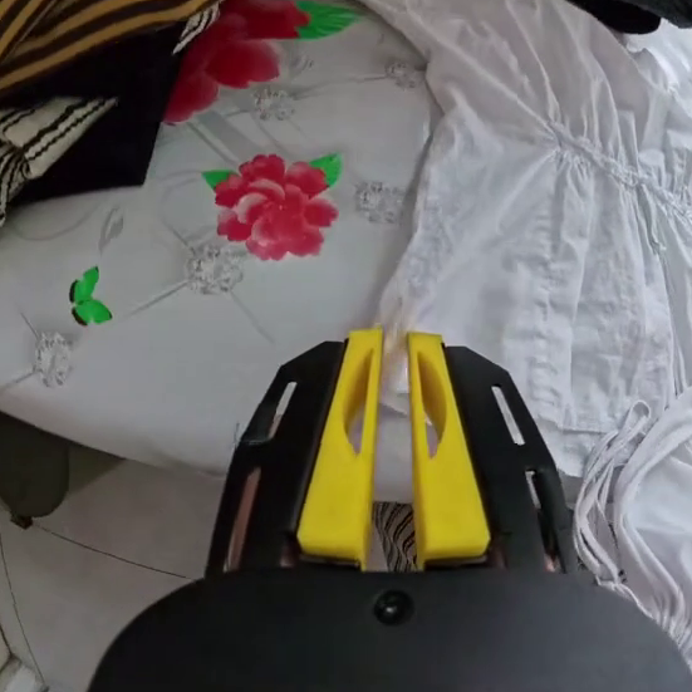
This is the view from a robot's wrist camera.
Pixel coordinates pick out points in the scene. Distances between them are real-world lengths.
- line length the spot at pixel x=204, y=320 to the spot at pixel x=303, y=408: 16cm
- line length the spot at pixel x=516, y=514 to the spot at pixel x=260, y=163: 27cm
- line length the spot at pixel x=389, y=75 to the spot at pixel x=199, y=50: 18cm
- camera range to the spot at pixel x=371, y=612: 5cm
- the spot at pixel x=260, y=163 z distance from camera: 25cm
